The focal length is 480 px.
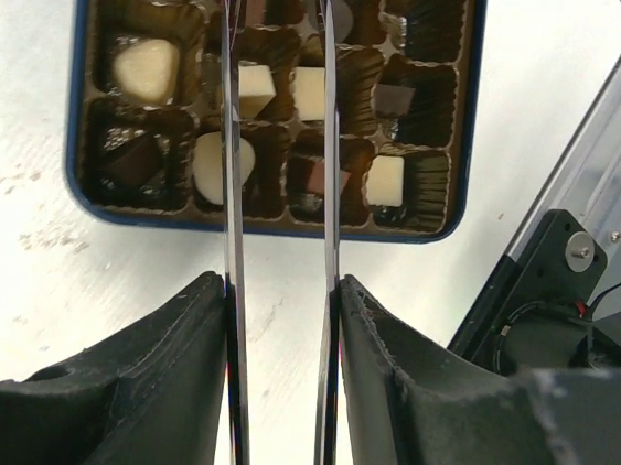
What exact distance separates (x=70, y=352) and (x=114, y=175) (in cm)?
9.4

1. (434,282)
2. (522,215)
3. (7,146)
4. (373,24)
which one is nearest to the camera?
(7,146)

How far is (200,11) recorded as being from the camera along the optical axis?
192 mm

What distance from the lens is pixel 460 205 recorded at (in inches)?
9.59

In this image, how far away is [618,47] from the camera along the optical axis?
363 mm

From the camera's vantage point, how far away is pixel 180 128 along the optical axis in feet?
0.69

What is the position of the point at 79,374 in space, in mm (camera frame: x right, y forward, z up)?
(-35, 71, -21)

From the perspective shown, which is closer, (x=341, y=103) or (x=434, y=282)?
(x=341, y=103)

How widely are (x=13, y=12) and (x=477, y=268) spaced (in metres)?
0.30

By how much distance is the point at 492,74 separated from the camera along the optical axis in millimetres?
317

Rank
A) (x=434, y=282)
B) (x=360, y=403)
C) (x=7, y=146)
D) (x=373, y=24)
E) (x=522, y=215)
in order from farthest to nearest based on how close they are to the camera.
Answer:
1. (x=522, y=215)
2. (x=434, y=282)
3. (x=373, y=24)
4. (x=7, y=146)
5. (x=360, y=403)

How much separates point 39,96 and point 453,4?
0.21 metres

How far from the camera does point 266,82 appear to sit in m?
0.22

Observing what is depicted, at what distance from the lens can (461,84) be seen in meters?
0.24

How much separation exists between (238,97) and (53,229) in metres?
0.11

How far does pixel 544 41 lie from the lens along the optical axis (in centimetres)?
33.3

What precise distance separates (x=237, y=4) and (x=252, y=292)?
0.478ft

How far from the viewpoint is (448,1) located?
0.24 metres

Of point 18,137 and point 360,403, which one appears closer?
point 360,403

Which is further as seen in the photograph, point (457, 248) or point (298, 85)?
point (457, 248)

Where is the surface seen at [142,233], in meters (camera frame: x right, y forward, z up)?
(-0.084, 0.237, 0.000)

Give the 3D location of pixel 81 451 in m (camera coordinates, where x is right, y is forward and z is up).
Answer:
(-0.026, 0.053, -0.025)

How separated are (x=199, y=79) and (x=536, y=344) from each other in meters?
0.25
